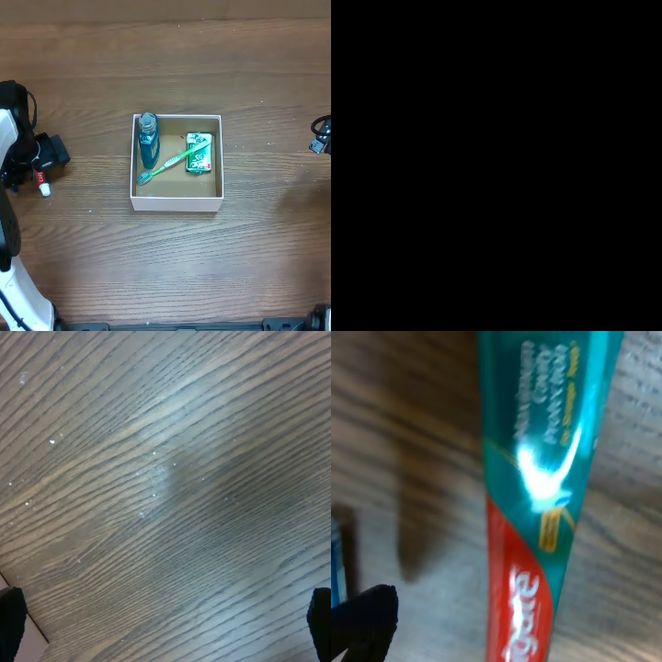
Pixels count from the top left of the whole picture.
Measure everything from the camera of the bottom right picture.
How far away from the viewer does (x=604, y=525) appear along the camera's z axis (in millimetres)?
90

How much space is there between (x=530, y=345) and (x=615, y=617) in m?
0.096

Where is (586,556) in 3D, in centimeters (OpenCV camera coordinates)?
(3.0, 2.0, 9.6)

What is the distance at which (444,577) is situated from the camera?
0.108 meters

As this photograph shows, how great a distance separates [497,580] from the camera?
82 millimetres

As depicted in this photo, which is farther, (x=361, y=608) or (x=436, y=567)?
(x=436, y=567)

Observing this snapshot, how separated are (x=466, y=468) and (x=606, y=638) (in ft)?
0.277

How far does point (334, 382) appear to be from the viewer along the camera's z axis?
0.276ft

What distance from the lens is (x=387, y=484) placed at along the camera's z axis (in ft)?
0.311

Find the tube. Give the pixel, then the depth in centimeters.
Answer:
(542, 497), 7.1 centimeters

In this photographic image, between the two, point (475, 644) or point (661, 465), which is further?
point (475, 644)

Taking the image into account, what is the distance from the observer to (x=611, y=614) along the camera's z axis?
10.5 cm

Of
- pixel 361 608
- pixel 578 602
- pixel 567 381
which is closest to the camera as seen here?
pixel 567 381

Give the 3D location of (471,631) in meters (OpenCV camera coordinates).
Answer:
(-0.009, 0.052, 0.118)

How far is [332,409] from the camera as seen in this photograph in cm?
8.7

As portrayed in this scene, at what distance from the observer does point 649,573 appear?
0.095 m

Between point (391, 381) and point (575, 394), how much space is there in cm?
4.8
